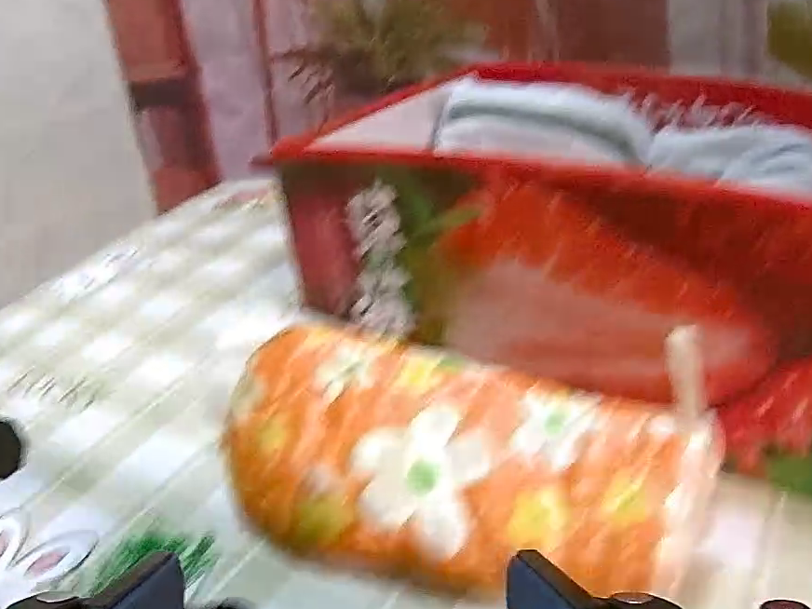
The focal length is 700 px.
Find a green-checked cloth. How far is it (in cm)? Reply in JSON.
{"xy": [115, 367], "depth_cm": 46.1}
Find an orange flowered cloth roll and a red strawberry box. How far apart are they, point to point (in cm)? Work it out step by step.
Orange flowered cloth roll: at (379, 455), depth ≈ 27.6 cm
Red strawberry box: at (540, 266), depth ≈ 28.8 cm
Gap across the image ≈ 10.6 cm
Depth gap = 28.8 - 27.6 = 1.2 cm
Straight-line distance = √(gap across the image² + depth gap²) = √(10.6² + 1.2²) = 10.7 cm
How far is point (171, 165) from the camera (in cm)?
111.6
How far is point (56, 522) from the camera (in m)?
0.34
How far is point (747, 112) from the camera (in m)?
0.37
